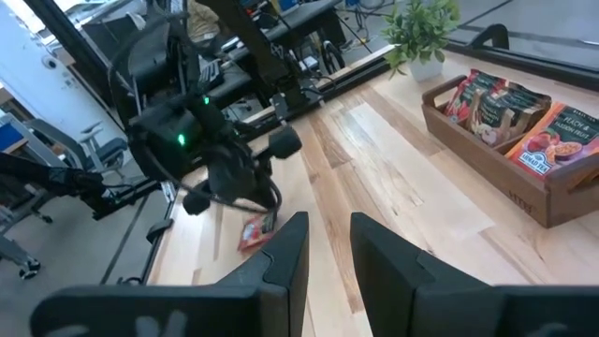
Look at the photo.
Is the wooden tray near (558, 199) placed to the left of the hand? no
Does the wooden tray near (558, 199) appear to the left or to the right of the red packet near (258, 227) in the frame? right
which way vertically in the image should the gripper go to move toward the red packet, down or up? down
would the red packet travel farther from the camera or closer to it on its way to the wooden tray near (558, 199)? closer
